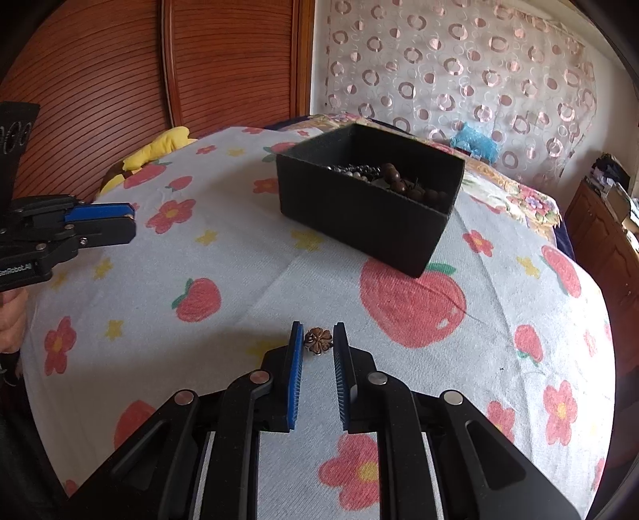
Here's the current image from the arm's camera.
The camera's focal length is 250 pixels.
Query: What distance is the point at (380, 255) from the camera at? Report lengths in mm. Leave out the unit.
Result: 172
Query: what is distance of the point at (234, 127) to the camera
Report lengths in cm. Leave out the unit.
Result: 39.4
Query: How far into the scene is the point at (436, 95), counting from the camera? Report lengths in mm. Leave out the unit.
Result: 1379
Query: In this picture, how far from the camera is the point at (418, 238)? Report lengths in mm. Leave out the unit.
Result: 143
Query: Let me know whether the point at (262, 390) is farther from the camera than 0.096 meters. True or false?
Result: False
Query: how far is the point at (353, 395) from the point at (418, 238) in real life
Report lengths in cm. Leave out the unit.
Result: 10.5
